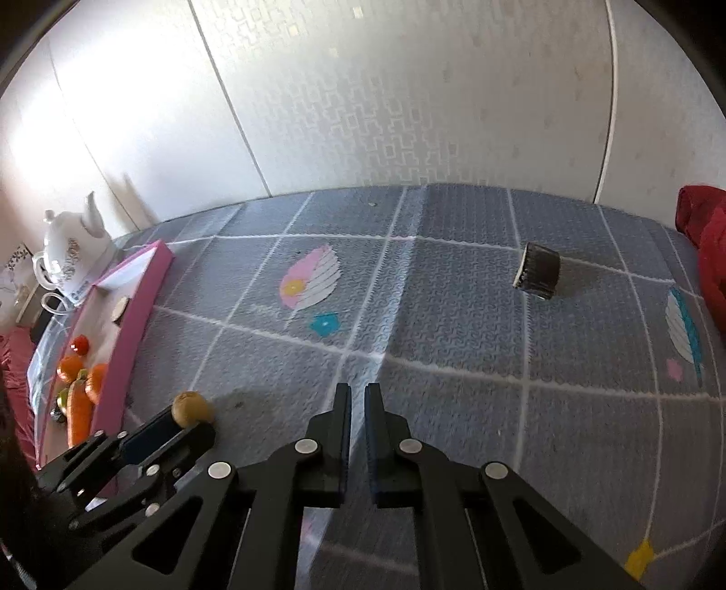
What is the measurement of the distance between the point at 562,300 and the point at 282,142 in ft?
1.02

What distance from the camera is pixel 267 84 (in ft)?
0.67

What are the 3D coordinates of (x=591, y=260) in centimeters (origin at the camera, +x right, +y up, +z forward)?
(18.8, 4.6, 16.2)

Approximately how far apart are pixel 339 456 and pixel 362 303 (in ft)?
0.41

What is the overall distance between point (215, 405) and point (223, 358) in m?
0.04

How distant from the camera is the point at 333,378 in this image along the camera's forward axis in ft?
0.52

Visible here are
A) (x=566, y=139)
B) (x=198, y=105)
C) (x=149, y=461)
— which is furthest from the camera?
(x=198, y=105)

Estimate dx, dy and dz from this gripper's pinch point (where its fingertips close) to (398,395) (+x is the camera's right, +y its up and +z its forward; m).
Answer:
(0.021, -0.005, 0.014)

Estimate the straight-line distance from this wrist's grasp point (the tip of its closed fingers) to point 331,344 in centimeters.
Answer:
5.1

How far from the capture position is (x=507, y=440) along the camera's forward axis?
0.11 metres

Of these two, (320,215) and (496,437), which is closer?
(496,437)

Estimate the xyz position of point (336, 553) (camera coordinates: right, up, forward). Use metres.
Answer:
(-0.010, -0.114, 0.099)

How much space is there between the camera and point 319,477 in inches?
2.59

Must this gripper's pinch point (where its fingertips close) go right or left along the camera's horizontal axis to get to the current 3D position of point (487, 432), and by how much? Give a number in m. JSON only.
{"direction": "right", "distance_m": 0.064}

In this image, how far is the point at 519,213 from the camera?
0.21 metres

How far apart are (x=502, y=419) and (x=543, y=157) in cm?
24.6

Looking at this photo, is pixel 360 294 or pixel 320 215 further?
pixel 320 215

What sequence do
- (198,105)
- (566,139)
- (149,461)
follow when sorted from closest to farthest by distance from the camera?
(149,461) < (566,139) < (198,105)

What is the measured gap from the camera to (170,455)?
0.361 feet

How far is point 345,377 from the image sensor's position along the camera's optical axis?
157 millimetres

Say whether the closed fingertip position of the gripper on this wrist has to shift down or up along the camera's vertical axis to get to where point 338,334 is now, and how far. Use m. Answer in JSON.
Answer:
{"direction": "up", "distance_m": 0.025}

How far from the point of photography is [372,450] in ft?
0.25

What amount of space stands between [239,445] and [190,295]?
0.554ft

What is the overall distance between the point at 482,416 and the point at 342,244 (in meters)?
0.17

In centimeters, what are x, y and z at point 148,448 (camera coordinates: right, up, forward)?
(-13.1, -8.2, 12.3)

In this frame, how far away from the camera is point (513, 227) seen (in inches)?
7.87

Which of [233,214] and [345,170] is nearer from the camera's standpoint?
[345,170]
